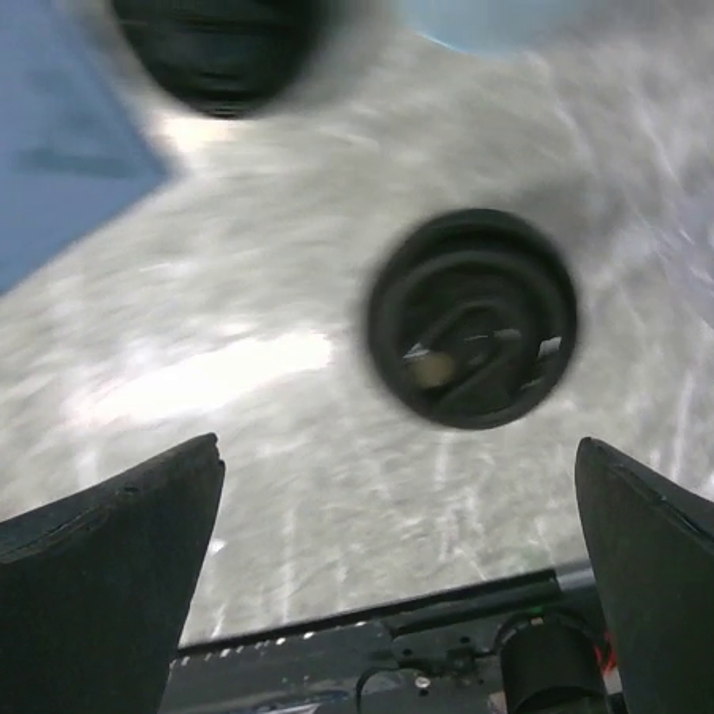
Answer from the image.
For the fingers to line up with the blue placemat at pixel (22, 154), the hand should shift eight inches left.
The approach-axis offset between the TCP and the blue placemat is eight inches.
